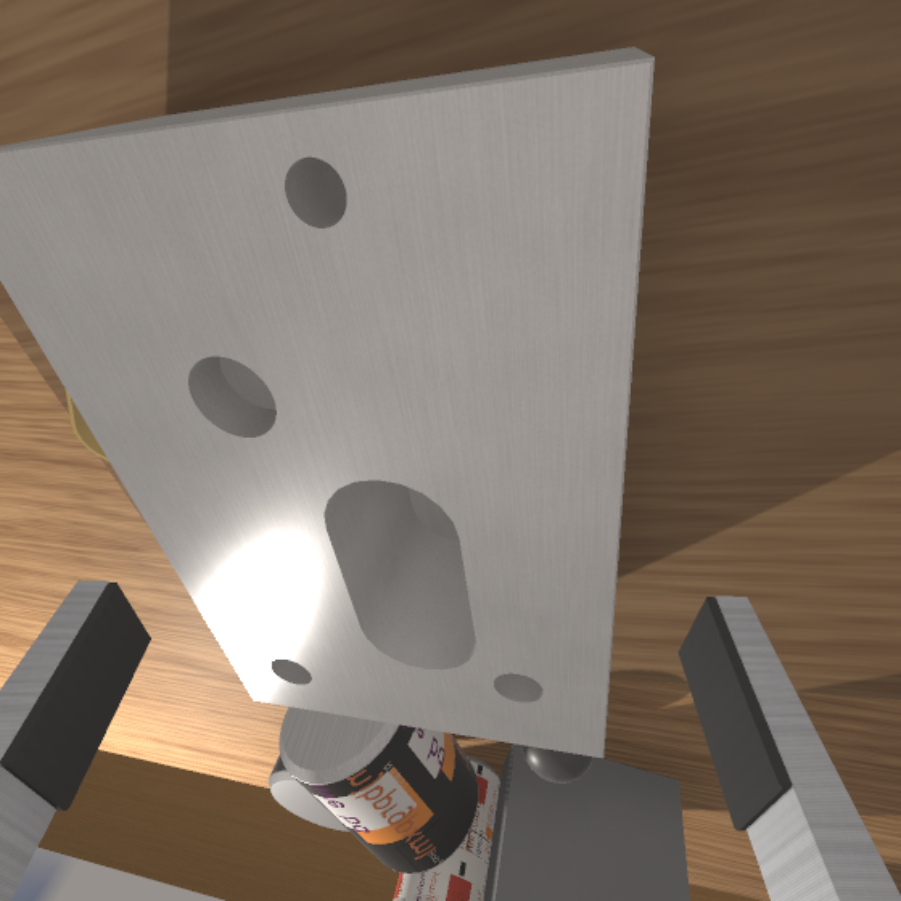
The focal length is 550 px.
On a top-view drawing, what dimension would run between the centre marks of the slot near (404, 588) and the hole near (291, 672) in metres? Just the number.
0.074
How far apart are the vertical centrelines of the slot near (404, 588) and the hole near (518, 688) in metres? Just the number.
0.052
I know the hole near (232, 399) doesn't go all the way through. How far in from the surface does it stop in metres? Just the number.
0.013
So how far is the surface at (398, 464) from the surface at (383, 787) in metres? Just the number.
0.213
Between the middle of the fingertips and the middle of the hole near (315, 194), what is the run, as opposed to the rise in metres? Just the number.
0.073
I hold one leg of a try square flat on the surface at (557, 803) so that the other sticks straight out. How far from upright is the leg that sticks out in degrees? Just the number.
90
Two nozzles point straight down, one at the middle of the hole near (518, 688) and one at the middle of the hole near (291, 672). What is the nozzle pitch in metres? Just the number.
0.082
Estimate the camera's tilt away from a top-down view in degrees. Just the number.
39
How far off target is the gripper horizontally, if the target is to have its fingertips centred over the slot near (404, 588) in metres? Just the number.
0.035
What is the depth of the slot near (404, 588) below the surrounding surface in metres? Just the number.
0.057
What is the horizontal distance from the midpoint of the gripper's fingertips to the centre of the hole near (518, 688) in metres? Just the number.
0.074
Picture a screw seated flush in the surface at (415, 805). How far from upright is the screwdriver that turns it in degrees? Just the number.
50
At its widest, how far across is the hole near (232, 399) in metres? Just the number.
0.022
